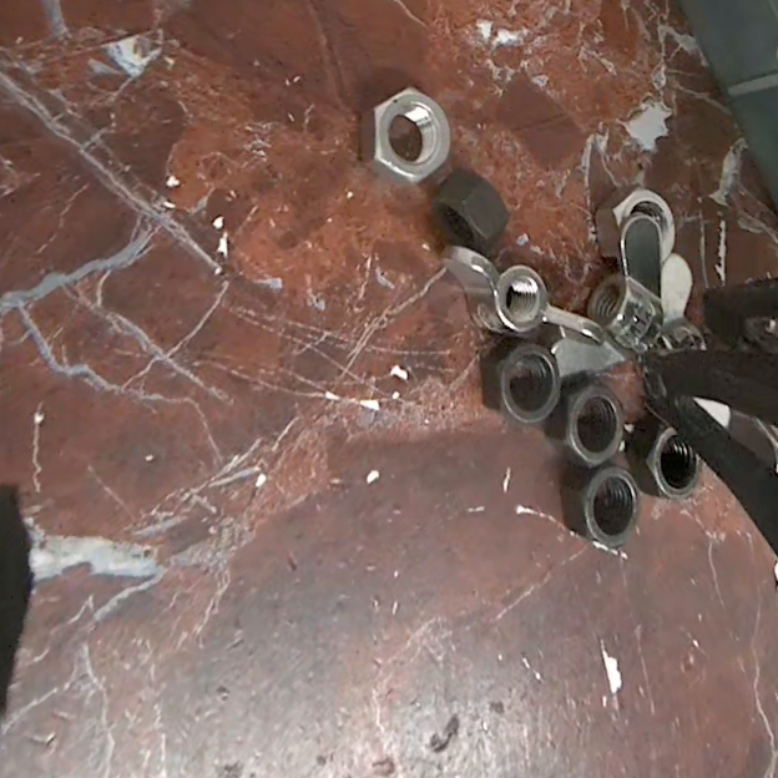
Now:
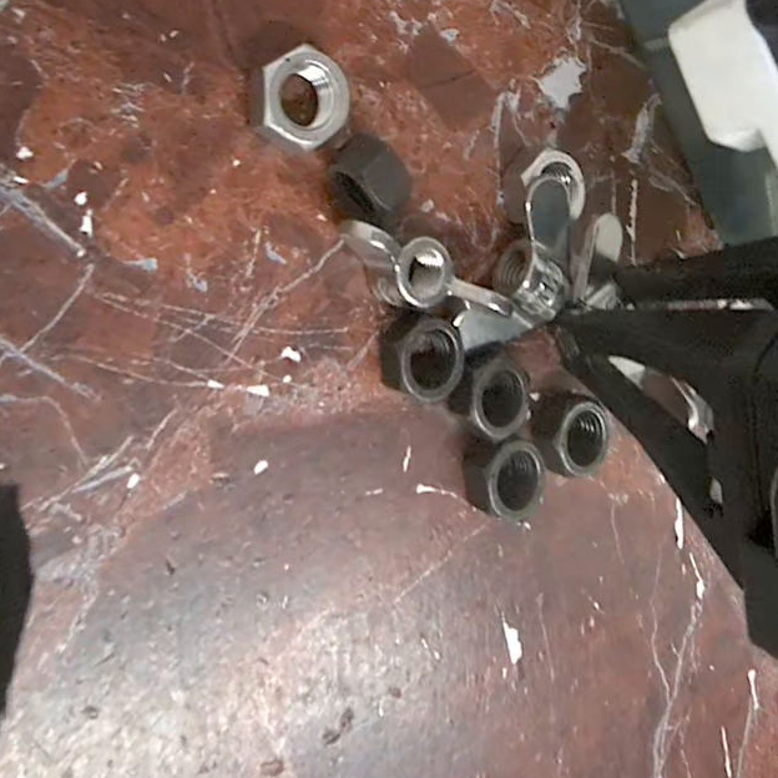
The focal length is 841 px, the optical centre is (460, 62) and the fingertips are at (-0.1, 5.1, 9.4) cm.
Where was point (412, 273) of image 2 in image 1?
[509, 299]
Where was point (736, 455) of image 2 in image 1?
out of view
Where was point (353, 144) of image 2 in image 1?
[454, 178]
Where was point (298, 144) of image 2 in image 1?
[405, 177]
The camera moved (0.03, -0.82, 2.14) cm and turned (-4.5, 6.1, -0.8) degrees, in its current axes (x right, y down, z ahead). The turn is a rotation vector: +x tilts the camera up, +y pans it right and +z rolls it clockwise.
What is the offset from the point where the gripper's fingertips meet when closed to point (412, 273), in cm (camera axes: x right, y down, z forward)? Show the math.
Same point in image 1: (509, 299)
Lens distortion: small
Corrected for the turn = (509, 299) rotated by (4.5, -6.1, 0.8) degrees = (416, 229)
Disparity in y = 229 - 273 = -44 px
Pixels from centre = 229 - 62 = 167 px
Depth = (focal length * move down - pixels from centre * move ahead) / disparity = (841 * (-0.82) - 167 * 2.14) / (-44) = (-689.62 - 357.38) / (-44) = -1047 / (-44) = 23.8 cm
Right of the camera: about -1.4 cm
Down from the camera: about 5.6 cm
From the fingertips = (right, down, depth) - fingertips = (-1.4, 5.6, 23.8) - (-0.1, 5.1, 9.4) = (-1.3, 0.5, 14.4) cm
Between the fingers? no
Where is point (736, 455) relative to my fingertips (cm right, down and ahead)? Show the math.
Same point in image 1: out of view, so can't triangulate
Depth: about 18.5 cm
Right of the camera: about 6.1 cm
Down from the camera: about 8.1 cm
From the fingertips = (right, down, depth) - fingertips = (6.1, 8.1, 18.5) - (-0.1, 5.1, 9.4) = (6.2, 3.0, 9.1) cm
Between the fingers? no
